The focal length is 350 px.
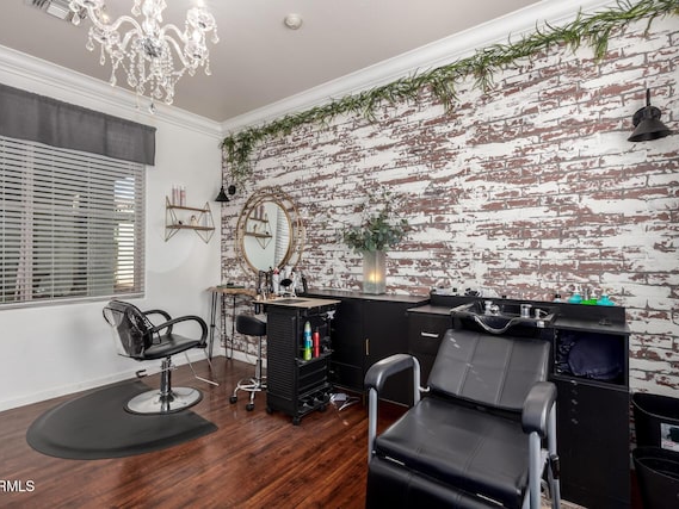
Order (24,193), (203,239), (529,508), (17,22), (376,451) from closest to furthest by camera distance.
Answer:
(529,508), (376,451), (17,22), (24,193), (203,239)

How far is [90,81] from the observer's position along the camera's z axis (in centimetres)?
352

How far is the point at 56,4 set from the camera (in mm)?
2444

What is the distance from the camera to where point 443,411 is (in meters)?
1.82

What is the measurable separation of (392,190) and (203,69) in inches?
85.3

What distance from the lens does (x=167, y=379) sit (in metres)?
3.10

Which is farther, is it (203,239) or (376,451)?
(203,239)

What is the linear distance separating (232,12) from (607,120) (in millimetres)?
2751

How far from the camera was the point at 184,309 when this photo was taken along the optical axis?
4.39 metres

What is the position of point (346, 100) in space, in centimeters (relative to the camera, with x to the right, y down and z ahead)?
(7, -158, 358)

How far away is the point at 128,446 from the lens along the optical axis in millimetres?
2422

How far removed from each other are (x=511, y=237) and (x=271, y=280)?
2.39m

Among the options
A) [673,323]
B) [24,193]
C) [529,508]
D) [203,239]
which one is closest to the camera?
[529,508]

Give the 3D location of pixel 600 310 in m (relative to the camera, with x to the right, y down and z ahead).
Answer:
(1.63, 0.35, 2.22)

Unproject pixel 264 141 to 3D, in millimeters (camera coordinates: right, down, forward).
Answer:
(-951, -1432, 4369)

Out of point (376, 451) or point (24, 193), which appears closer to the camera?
point (376, 451)

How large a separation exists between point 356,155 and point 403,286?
1414mm

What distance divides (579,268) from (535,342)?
902 millimetres

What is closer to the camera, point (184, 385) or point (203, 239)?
point (184, 385)

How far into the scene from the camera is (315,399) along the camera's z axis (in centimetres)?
299

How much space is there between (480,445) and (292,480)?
1.17 meters

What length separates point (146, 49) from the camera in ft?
6.45

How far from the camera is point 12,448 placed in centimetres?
239
